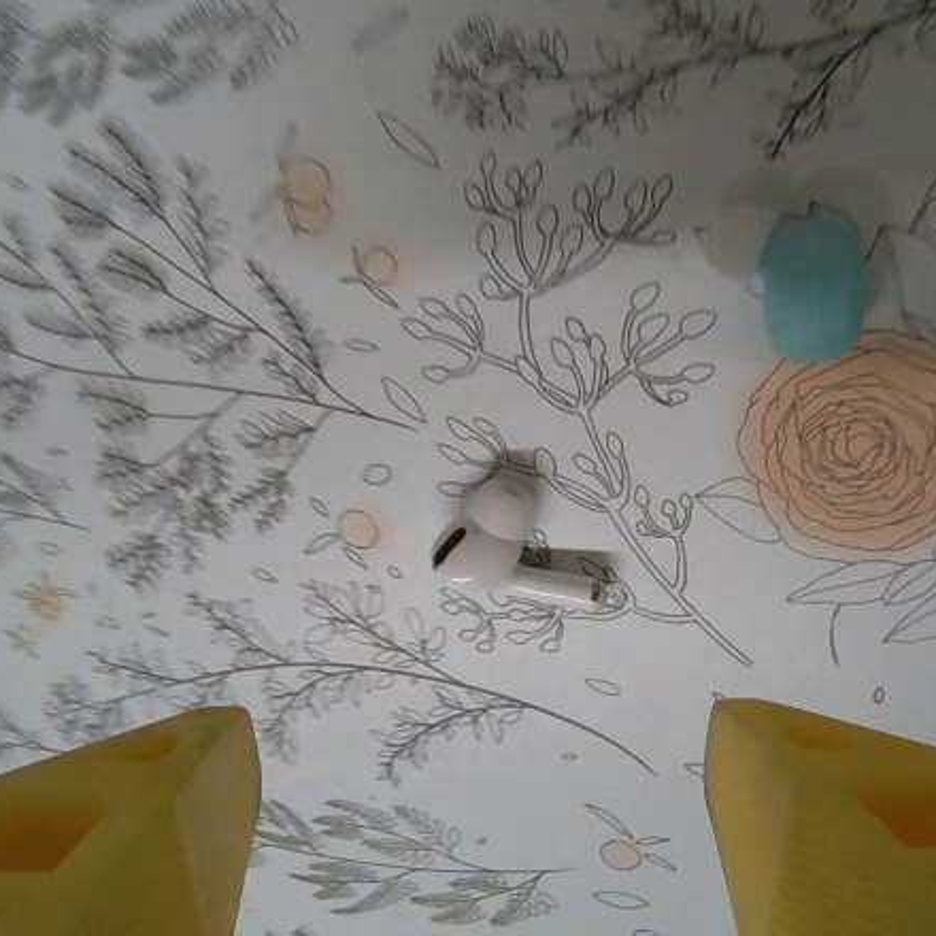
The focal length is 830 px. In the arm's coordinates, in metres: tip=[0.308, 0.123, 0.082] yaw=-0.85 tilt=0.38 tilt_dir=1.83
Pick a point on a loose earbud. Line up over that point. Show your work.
Loose earbud: pixel (505, 532)
Going straight down, the gripper lands at: (600, 521)
Error right in the image ≈ -0.015 m
Error up in the image ≈ 0.000 m
Image right, in the arm's axes = (cos(yaw), sin(yaw)) = (cos(-0.85), sin(-0.85)) = (0.660, -0.751)
Image up, in the arm's axes = (-sin(yaw), cos(yaw)) = (0.751, 0.660)
Move = error right · image right + error up · image up = -0.015 · (0.660, -0.751) + 0.000 · (0.751, 0.660) = (-0.010, 0.011) m
Target = tip + move = (0.308, 0.123) + (-0.010, 0.011) = (0.298, 0.134) m
Length of the move = √((-0.010)² + 0.011²) = 0.015 m
Already lined up (within 0.02 m)? 0.015 < 0.02, so yes
